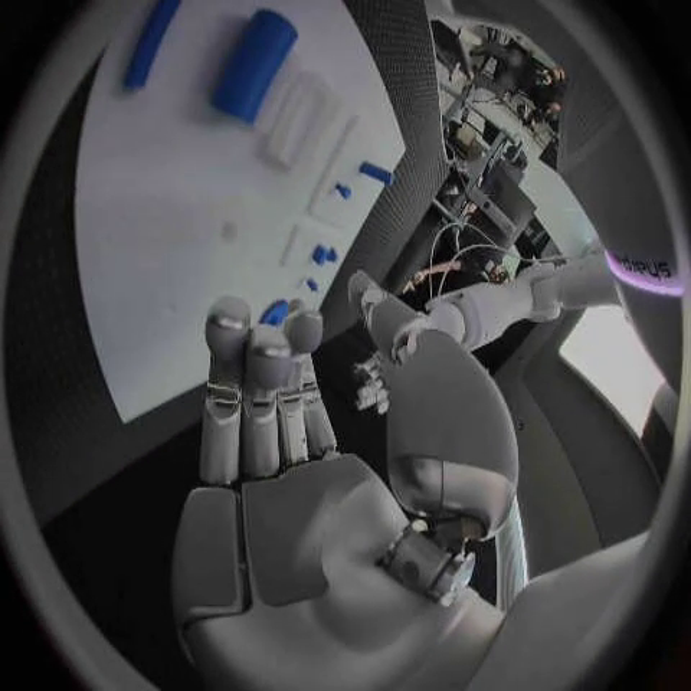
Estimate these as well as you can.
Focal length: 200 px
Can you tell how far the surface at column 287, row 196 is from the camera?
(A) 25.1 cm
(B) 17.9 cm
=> (B) 17.9 cm
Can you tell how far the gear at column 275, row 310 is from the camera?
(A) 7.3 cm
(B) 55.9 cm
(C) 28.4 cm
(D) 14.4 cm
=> (C) 28.4 cm
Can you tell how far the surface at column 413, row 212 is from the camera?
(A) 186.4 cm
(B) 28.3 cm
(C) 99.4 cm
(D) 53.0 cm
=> (D) 53.0 cm
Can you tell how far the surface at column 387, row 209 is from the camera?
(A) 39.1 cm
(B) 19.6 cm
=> (A) 39.1 cm
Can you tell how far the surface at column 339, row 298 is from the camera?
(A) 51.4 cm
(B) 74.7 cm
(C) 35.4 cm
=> (A) 51.4 cm
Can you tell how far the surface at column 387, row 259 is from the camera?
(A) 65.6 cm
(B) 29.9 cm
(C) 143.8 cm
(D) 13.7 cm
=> (A) 65.6 cm
